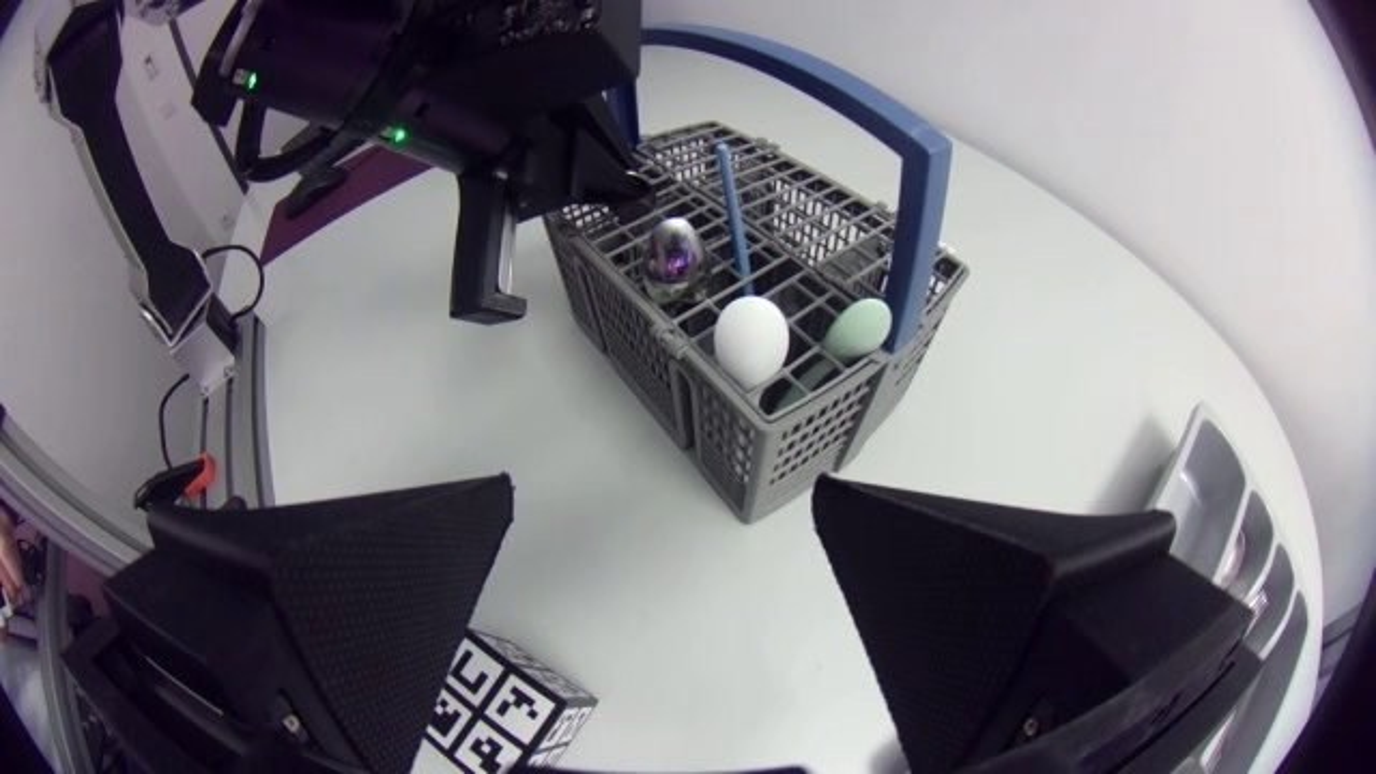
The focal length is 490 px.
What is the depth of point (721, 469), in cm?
25.0
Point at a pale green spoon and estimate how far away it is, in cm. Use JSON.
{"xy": [861, 330], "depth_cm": 17.0}
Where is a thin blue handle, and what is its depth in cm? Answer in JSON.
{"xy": [732, 205], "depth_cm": 18.5}
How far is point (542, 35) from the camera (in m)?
0.10
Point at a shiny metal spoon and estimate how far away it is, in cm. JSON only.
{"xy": [671, 256], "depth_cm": 19.6}
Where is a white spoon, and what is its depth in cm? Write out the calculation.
Location: (751, 338)
Edges: (724, 369), (781, 311)
Apparent span = √((781 − 724)² + (369 − 311)²) = 81 px
Actual span ≈ 3.0 cm
Distance = focal length × actual span ÷ apparent span = 490 × 3.0 ÷ 81 = 18.1 cm
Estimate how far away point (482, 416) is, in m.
0.33
